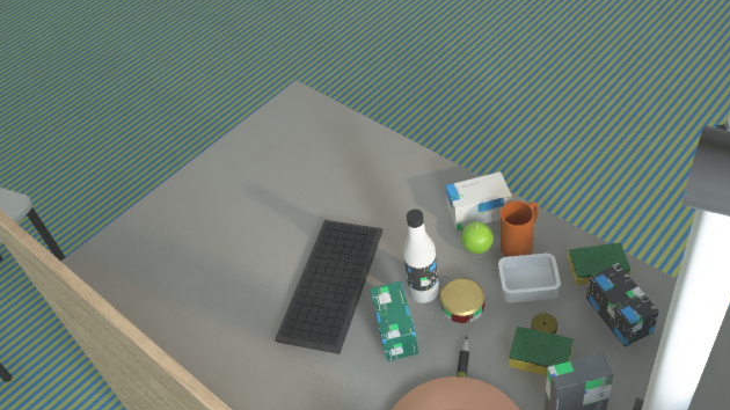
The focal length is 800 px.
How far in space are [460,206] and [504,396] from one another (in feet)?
1.325

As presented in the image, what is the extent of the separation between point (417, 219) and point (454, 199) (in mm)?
250

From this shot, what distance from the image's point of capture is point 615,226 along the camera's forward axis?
274.9cm

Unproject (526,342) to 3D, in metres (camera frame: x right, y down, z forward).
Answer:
(0.292, 0.248, 1.436)

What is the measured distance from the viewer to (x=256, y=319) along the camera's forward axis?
1.590m

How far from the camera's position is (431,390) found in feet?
4.667

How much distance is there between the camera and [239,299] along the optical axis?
162.7cm

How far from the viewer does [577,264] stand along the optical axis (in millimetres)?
1540

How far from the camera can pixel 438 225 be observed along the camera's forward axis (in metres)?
1.686

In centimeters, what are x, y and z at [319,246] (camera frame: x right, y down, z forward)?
(-9.5, 8.6, 166.9)

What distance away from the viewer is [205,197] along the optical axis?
5.990 feet

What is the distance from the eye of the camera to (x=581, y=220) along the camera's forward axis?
9.136 feet

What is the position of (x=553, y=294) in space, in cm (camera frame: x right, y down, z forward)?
(36.1, 17.2, 152.0)

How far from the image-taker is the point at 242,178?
1850mm
